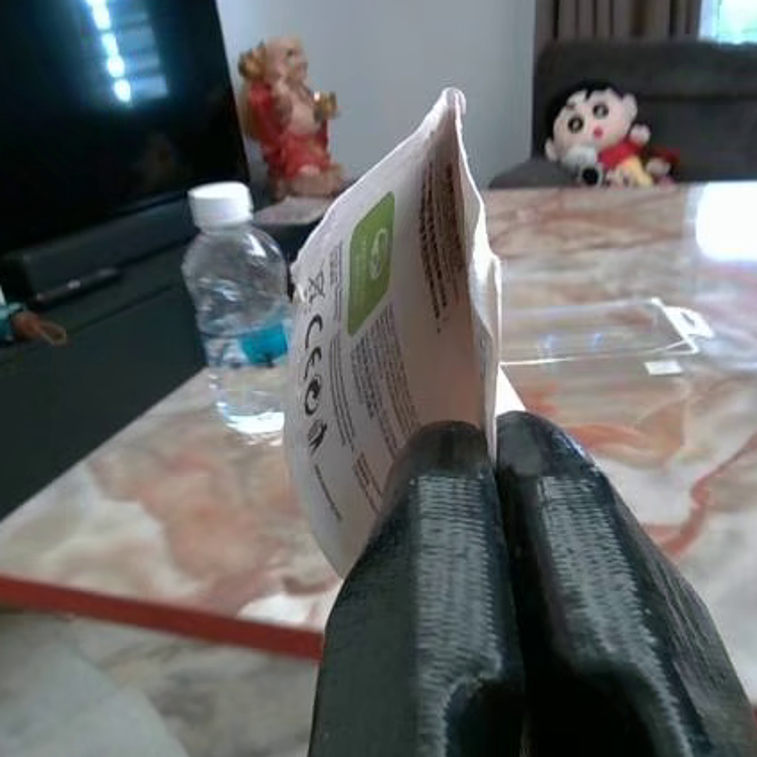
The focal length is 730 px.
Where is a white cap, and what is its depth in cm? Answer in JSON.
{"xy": [218, 204], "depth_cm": 37.9}
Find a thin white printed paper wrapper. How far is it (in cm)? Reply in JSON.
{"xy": [393, 350], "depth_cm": 13.2}
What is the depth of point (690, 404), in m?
0.418
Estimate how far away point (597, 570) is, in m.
0.062
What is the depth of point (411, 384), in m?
0.131
